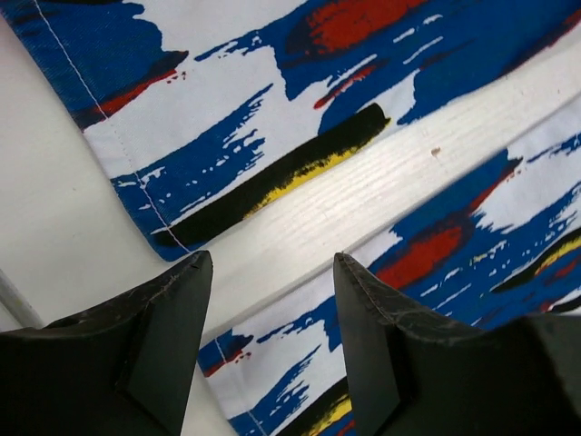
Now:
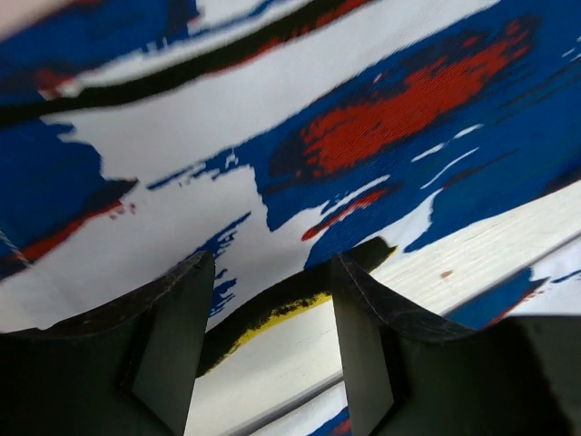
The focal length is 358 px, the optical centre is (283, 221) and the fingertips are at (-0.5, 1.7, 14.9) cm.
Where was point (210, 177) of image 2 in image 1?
[241, 53]
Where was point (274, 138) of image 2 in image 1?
[287, 23]
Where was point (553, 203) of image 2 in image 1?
[512, 89]
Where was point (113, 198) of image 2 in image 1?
[170, 67]
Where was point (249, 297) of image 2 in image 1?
[276, 158]
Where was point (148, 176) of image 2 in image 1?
[196, 50]
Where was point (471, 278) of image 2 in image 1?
[458, 157]
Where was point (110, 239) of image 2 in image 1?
[167, 99]
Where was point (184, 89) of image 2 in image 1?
out of view
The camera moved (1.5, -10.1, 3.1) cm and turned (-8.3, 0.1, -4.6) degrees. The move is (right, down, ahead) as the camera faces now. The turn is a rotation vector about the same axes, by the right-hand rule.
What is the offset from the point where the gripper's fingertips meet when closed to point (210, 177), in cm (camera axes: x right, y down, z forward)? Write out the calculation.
Same point in image 1: (241, 53)
Lens distortion: small
Without the rotation = (241, 53) rotated by (8.3, -0.1, 4.6) degrees = (254, -19)
Shift in y = -19 - 177 = -196 px
Pixels from centre = -19 - 221 = -240 px
Depth = (focal length * move down - pixels from centre * move ahead) / shift = (358 * (-10.1) - (-240) * 3.1) / (-196) = (-3615.8 - (-744)) / (-196) = -2871.8 / (-196) = 14.7 cm
Right of the camera = (x - centre x) * depth / focal length = (210 - 283) * 14.7 / 358 = -3.0 cm
Down from the camera = (y - centre y) * depth / focal length = (177 - 221) * 14.7 / 358 = -1.8 cm
From the fingertips = (right, down, depth) - fingertips = (-3.0, -1.8, 14.7) - (-0.5, 1.7, 14.9) = (-2.5, -3.5, -0.2) cm
Between the fingers? no
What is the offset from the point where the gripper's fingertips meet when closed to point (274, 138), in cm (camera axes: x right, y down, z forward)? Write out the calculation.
Same point in image 1: (287, 23)
Lens distortion: small
Without the rotation = (287, 23) rotated by (8.3, -0.1, 4.6) degrees = (306, -50)
Shift in y = -50 - 138 = -188 px
Pixels from centre = -50 - 221 = -271 px
Depth = (focal length * move down - pixels from centre * move ahead) / shift = (358 * (-10.1) - (-271) * 3.1) / (-188) = (-3615.8 - (-840.1)) / (-188) = -2775.7 / (-188) = 14.8 cm
Right of the camera = (x - centre x) * depth / focal length = (274 - 283) * 14.8 / 358 = -0.4 cm
Down from the camera = (y - centre y) * depth / focal length = (138 - 221) * 14.8 / 358 = -3.4 cm
From the fingertips = (right, down, depth) - fingertips = (-0.4, -3.4, 14.8) - (-0.5, 1.7, 14.9) = (0.1, -5.1, -0.1) cm
Between the fingers? no
